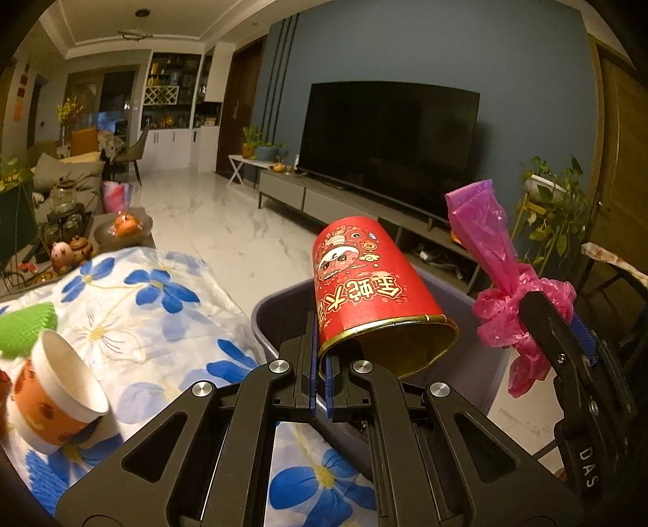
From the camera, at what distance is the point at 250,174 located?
9.532 ft

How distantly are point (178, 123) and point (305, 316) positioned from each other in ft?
15.914

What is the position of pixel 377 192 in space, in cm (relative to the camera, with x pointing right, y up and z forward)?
(38.4, 45.7, 163.0)

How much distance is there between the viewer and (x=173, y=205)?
6.946 ft

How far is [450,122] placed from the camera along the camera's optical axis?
3.679 ft

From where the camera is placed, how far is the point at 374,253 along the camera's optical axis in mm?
118

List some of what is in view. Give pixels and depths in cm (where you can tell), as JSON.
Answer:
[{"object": "grey bin", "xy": [284, 311], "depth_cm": 25.4}, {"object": "flowered tablecloth", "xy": [133, 308], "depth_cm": 19.7}, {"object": "orange paper cup", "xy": [52, 397]}, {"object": "red paper cup", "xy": [365, 284], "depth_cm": 10.0}]

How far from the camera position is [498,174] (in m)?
1.124

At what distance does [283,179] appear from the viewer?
194.8 centimetres

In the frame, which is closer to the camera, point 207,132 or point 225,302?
point 225,302

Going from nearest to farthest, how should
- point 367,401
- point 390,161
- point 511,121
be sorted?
point 367,401 → point 511,121 → point 390,161

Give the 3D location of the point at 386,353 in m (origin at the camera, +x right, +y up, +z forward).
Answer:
(0.037, -0.054, 0.132)

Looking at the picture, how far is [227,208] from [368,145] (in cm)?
142.1

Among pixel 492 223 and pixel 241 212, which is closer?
pixel 492 223

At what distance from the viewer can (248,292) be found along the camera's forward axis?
1199mm

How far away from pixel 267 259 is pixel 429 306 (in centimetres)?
146.2

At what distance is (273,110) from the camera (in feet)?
8.090

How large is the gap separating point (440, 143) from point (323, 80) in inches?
54.06
